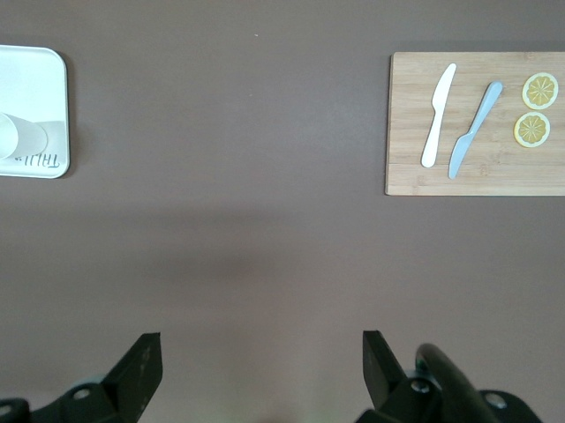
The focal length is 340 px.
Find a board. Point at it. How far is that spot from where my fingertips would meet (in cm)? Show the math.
Where the fingertips would meet: at (261, 337), depth ≈ 16.4 cm
Board: at (410, 97), depth ≈ 57.5 cm
Forward = object depth - fingertip depth = 57.5 - 16.4 = 41.1 cm
Right of the fingertips ≈ 22.5 cm
Down from the fingertips ≈ -25.5 cm
Straight-line distance = sqrt(forward^2 + right^2 + down^2) = sqrt(41.1^2 + 22.5^2 + (-25.5)^2) = 53.3 cm
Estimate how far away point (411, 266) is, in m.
0.629
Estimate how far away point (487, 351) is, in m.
0.651
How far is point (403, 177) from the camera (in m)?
0.591
